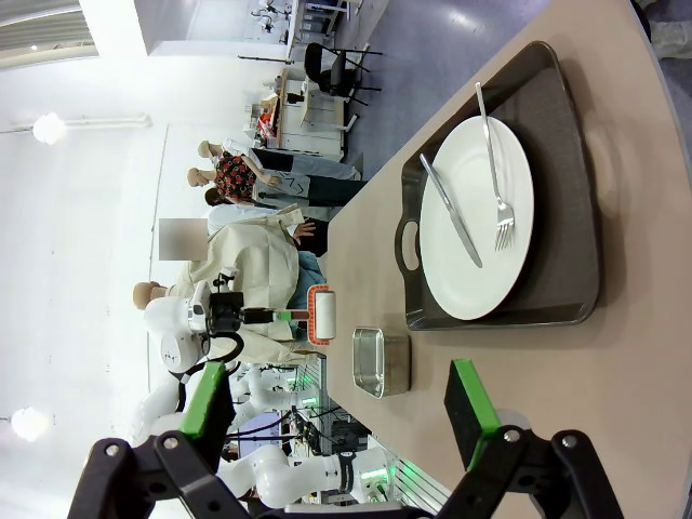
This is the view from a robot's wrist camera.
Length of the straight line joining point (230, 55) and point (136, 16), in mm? Estimated: 1218 millimetres.
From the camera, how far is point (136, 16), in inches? Depth: 117.9 inches.
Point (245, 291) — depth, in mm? Point (245, 291) sits about 1728 millimetres away.
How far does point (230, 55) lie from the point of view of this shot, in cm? The depth is 388.7 centimetres.
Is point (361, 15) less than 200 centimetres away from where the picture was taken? nope
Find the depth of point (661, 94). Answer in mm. Its depth is about 225 millimetres.
